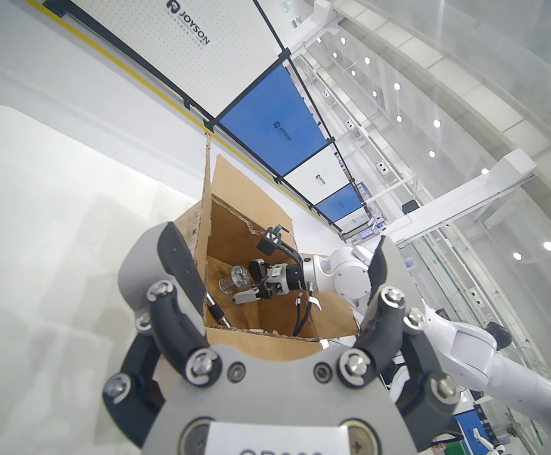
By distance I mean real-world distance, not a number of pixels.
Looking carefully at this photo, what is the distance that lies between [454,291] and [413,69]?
290.69 inches

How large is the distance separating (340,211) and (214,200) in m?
4.987

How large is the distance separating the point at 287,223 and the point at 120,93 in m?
1.709

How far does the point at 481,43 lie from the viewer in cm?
429.4

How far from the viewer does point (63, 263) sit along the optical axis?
272 millimetres

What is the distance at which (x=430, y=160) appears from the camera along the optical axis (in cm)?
680.1

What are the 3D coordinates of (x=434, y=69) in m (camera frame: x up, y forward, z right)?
(4.741, 5.698, 4.576)

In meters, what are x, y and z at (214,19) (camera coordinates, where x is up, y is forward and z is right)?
(1.683, 1.556, -0.543)

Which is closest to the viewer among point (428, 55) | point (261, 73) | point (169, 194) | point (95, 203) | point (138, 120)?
point (95, 203)

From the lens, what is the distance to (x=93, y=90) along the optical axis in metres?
1.204

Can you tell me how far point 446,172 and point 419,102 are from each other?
2506mm

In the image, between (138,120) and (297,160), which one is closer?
(138,120)

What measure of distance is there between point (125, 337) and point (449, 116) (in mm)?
9112

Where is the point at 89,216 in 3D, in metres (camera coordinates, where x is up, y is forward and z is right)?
(0.018, 0.329, -0.323)

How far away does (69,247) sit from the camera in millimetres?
287

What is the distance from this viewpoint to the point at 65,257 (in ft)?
0.911

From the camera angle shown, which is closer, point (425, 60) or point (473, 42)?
point (473, 42)

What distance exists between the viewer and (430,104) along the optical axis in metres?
6.438

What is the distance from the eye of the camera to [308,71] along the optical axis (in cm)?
634.9

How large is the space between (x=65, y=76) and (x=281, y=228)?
1657mm

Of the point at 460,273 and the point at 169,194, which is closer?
the point at 169,194

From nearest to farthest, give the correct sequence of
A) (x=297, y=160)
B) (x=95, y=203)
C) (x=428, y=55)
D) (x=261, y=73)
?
1. (x=95, y=203)
2. (x=261, y=73)
3. (x=297, y=160)
4. (x=428, y=55)

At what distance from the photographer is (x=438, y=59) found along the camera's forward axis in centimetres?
565.1
